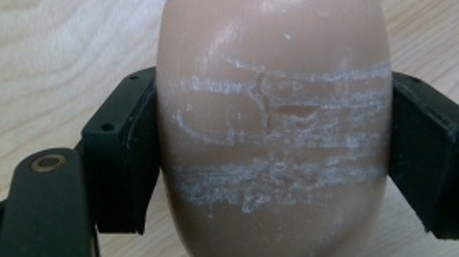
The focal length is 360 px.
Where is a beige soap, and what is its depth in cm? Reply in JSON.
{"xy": [273, 68], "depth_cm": 6.6}
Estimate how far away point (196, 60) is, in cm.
6.9
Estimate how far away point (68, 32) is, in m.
0.126
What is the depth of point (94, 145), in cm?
6.5
